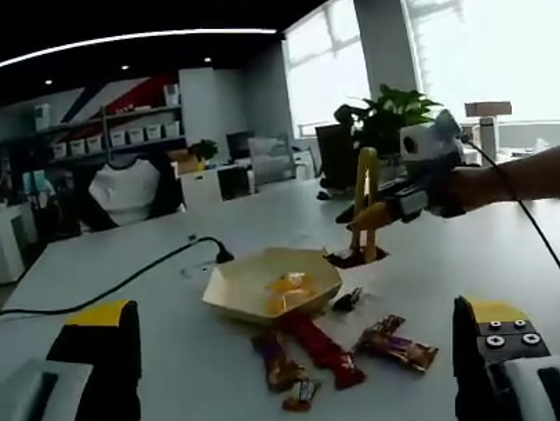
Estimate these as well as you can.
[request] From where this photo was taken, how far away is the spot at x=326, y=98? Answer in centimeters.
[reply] 351.5
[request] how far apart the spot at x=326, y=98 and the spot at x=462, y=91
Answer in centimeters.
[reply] 190.3
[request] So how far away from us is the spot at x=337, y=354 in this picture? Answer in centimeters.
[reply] 27.3
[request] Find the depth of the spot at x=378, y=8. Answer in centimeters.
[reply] 229.2
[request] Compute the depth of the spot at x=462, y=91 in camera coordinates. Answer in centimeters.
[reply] 193.3
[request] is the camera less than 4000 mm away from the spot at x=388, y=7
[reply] yes
